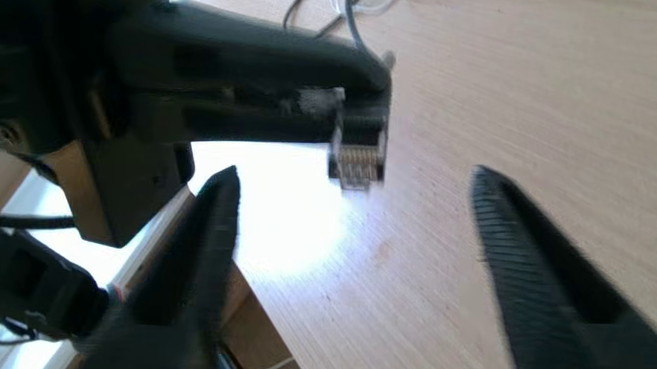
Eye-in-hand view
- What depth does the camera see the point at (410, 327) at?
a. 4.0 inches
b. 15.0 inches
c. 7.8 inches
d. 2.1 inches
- b
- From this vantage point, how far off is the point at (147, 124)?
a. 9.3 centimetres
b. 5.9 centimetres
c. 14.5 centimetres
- c
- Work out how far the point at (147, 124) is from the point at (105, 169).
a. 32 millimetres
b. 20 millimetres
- b
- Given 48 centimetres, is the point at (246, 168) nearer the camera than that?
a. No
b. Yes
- a
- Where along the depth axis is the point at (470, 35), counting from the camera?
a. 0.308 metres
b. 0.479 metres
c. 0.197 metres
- b
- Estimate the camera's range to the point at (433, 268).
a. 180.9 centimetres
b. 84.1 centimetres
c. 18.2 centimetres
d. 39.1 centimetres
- d
